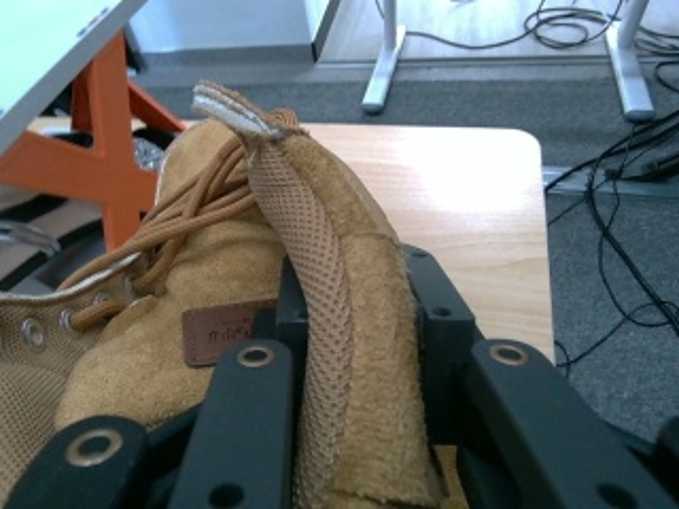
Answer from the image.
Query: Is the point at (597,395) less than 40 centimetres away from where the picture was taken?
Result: no
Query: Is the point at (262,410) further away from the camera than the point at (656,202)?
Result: no
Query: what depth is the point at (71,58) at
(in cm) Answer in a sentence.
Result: I'd estimate 25.7 centimetres.
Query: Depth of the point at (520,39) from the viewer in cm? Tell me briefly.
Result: Somewhere near 164.0 centimetres.
